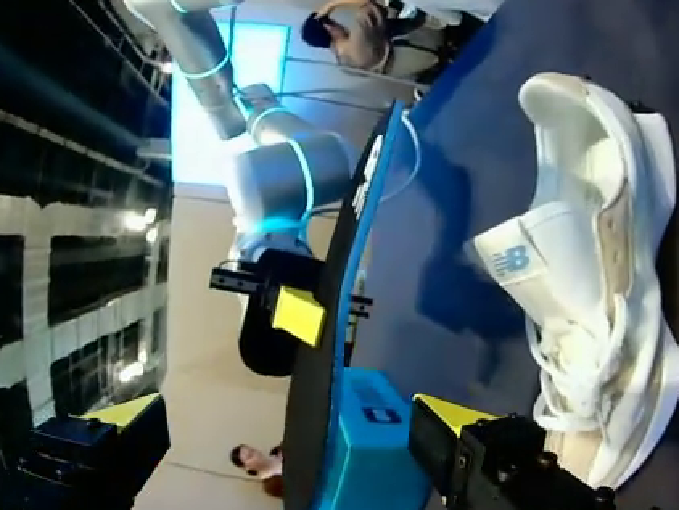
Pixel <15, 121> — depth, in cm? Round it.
About 239 cm
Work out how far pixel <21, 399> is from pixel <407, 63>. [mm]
About 5764 mm
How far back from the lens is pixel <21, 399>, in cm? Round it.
About 280 cm
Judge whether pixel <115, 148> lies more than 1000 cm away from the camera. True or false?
False
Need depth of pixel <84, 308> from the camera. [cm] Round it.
About 429 cm
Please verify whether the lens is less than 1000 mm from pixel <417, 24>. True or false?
False
